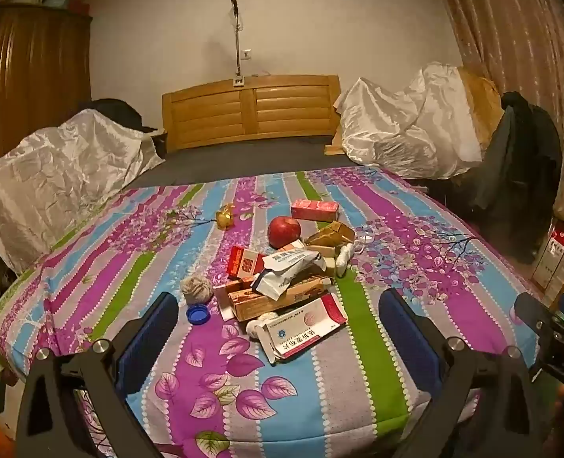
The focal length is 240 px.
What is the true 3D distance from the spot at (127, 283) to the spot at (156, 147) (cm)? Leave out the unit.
162.5
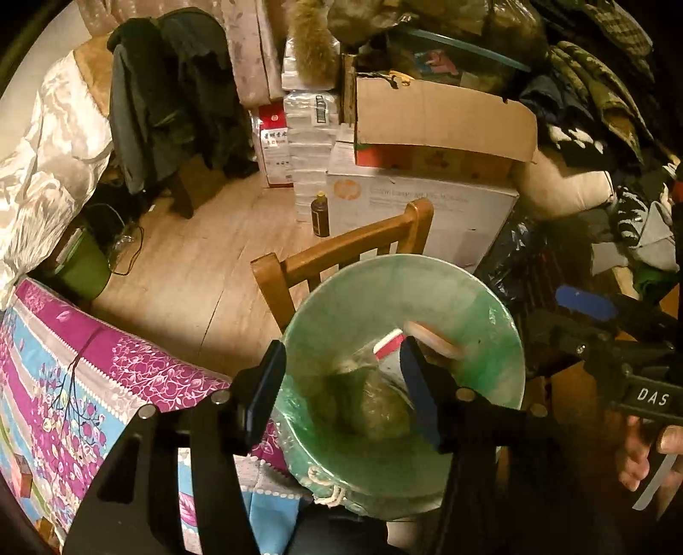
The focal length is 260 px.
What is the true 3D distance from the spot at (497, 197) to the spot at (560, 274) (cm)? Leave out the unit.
29.8
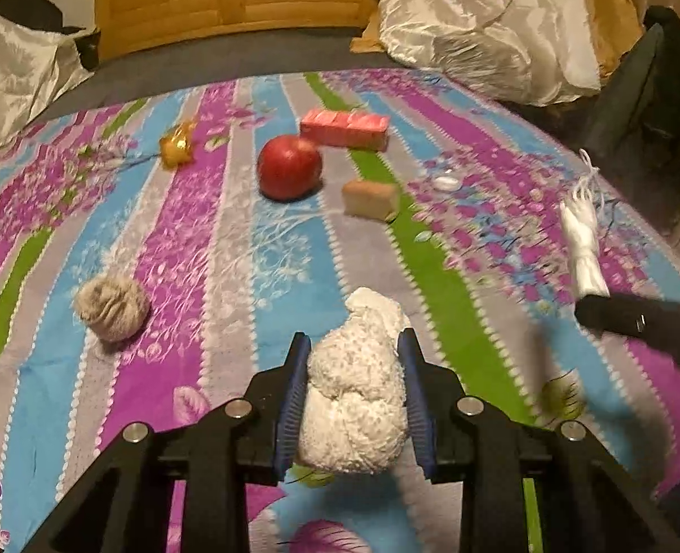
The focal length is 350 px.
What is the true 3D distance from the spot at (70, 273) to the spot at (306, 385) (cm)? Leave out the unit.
33.8
